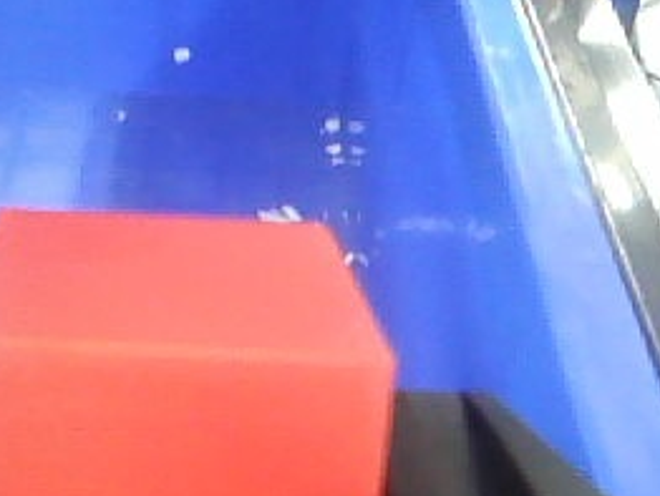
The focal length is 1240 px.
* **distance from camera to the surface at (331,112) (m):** 0.606
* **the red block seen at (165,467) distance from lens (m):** 0.099
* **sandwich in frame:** No
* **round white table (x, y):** Not visible
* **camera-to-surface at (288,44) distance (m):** 0.591
